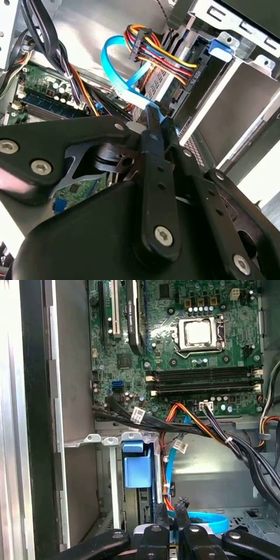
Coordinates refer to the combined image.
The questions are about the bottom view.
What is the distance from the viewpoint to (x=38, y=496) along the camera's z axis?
0.190 meters

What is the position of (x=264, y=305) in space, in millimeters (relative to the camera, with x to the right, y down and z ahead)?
(179, -165, 318)

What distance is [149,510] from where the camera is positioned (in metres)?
0.202

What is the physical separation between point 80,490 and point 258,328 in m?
0.326

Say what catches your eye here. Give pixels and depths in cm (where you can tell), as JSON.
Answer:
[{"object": "disk", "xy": [136, 467], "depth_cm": 19.8}, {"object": "motherboard", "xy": [198, 332], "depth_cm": 32.4}, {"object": "blue cable", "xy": [203, 518]}]

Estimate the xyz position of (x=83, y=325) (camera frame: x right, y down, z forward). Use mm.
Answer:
(-77, -130, 323)

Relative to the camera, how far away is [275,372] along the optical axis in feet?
1.009

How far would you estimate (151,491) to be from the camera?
20.4 cm

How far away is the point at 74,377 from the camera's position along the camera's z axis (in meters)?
0.275

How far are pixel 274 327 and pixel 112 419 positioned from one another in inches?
9.64

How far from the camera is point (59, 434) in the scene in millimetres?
194

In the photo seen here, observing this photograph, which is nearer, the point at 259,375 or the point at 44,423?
the point at 44,423

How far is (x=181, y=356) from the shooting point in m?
0.328

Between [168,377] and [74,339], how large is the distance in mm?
131

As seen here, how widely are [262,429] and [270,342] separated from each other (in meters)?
0.121

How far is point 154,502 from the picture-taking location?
0.203 metres

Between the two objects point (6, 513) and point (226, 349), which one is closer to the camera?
point (226, 349)

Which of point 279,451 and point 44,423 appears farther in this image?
point 279,451
